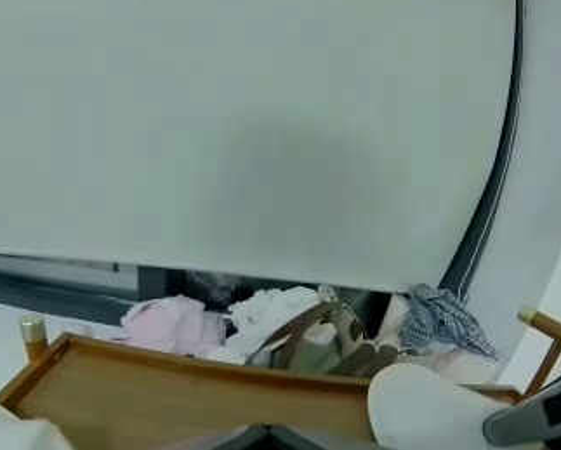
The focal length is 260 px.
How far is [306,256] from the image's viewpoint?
65.5 cm

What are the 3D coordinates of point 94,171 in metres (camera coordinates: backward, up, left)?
(-0.518, 0.140, 0.402)

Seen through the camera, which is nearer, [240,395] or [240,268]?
[240,395]

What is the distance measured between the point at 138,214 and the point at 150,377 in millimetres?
442

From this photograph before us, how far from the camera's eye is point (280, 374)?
9.18 inches

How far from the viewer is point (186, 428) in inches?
6.08

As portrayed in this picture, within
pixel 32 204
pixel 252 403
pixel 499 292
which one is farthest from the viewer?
pixel 499 292

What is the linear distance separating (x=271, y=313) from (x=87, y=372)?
40.9 centimetres

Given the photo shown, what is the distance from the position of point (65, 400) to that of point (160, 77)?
1.937 feet

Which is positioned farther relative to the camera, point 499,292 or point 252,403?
point 499,292

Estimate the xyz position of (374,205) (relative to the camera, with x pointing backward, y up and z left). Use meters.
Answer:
(-0.657, 0.054, -0.234)

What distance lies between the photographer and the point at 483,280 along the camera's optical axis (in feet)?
2.13

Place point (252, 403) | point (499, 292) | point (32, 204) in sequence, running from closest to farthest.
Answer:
point (252, 403) → point (32, 204) → point (499, 292)

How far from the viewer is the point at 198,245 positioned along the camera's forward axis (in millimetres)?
597

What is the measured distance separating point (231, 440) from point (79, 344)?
0.23m

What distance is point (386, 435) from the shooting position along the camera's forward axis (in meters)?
0.17

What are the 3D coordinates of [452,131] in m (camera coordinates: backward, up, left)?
(-0.645, 0.267, -0.446)

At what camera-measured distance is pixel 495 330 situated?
1.809 feet

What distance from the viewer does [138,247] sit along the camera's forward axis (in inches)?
22.36

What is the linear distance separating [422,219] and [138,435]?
30.26 inches

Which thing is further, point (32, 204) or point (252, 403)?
point (32, 204)

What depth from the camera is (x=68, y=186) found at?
0.51 meters

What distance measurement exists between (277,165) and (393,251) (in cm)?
38.8
